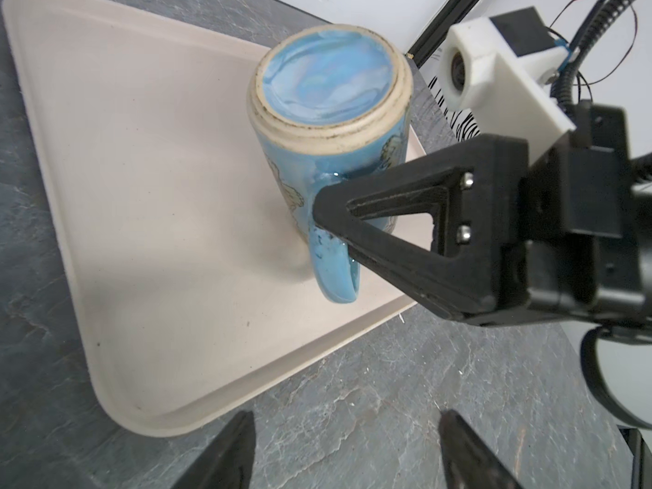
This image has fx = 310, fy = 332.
if the hand moves 20 cm straight ahead, does it still fall short of the beige tray near [148, 205]
True or false?

false

Next target the mug near [330, 85]: what gripper-frame move gets the fingertips there?

0.6 cm left; 8.6 cm up; 10.1 cm forward

quick check: the beige tray near [148, 205] left or right of the tool tip

left

